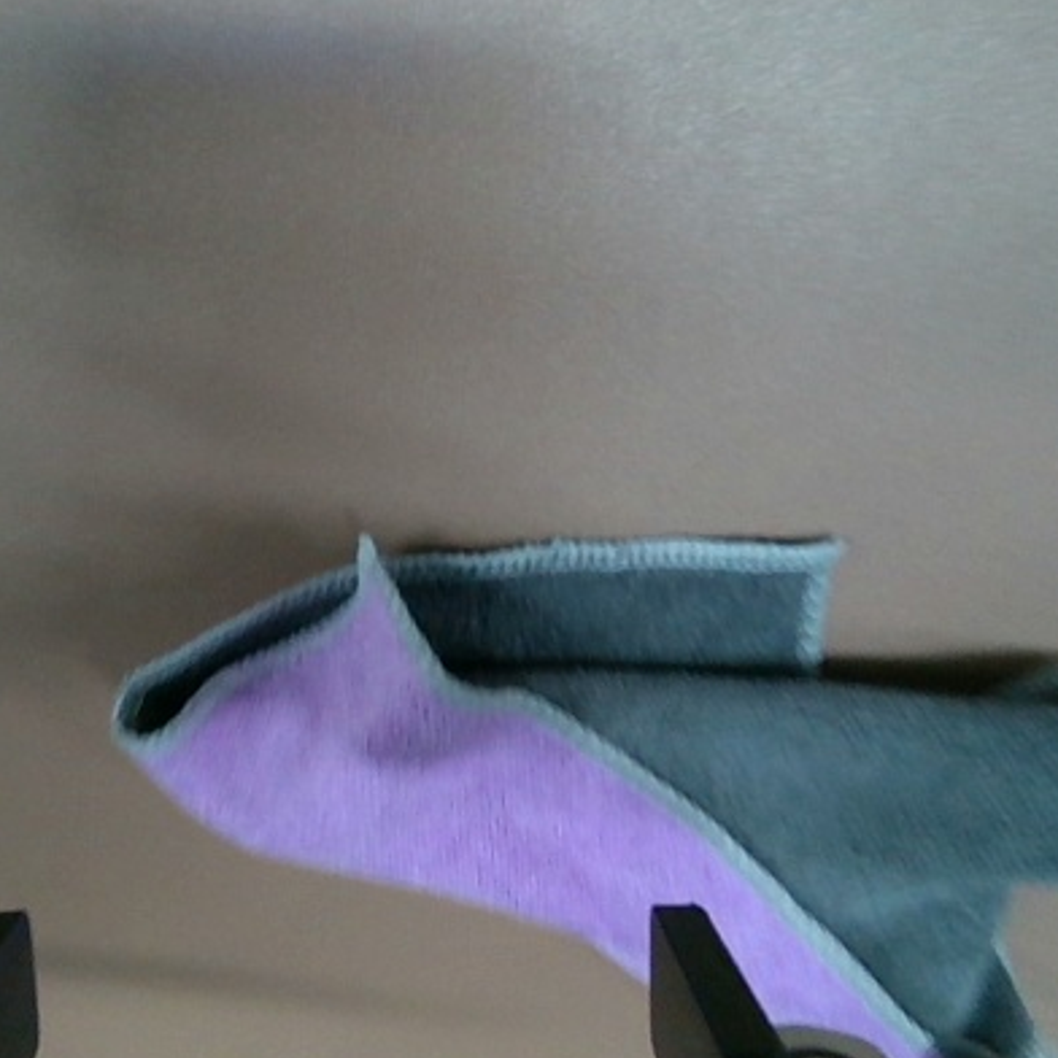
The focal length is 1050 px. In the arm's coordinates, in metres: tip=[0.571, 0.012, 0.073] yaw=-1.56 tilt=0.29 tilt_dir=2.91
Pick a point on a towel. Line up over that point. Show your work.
Towel: at (565, 735)
Where the gripper would land: (377, 726)
Gap right in the picture ≈ 0.039 m
Gap up in the picture ≈ -0.002 m
Picture right, in the arm's axes = (cos(yaw), sin(yaw)) = (cos(-1.56), sin(-1.56)) = (0.011, -1.000)
Picture up, in the arm's axes = (-sin(yaw), cos(yaw)) = (1.000, 0.011)
Move = gap right × picture right + gap up × picture up = 0.039 × (0.011, -1.000) + (-0.002) × (1.000, 0.011) = (-0.002, -0.039) m
Goal = tip + move = (0.571, 0.012) + (-0.002, -0.039) = (0.569, -0.027) m
Distance to move = √((-0.002)² + (-0.039)²) = 0.039 m
Lined up already (within 0.02 m)? 0.039 ≥ 0.02, so no
